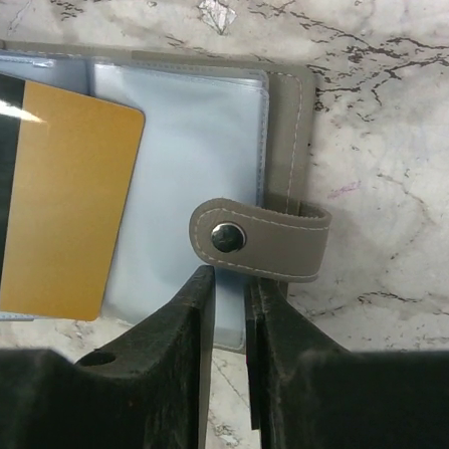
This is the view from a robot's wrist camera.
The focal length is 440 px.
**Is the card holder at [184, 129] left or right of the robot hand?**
Left

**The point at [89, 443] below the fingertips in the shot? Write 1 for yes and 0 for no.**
1

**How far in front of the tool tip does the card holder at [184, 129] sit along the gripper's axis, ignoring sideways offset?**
Around 3.0 centimeters

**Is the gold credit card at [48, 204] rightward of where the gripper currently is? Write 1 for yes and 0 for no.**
0

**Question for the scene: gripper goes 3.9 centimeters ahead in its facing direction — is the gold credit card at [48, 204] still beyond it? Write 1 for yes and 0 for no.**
0

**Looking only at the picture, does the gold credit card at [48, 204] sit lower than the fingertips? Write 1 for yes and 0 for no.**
0

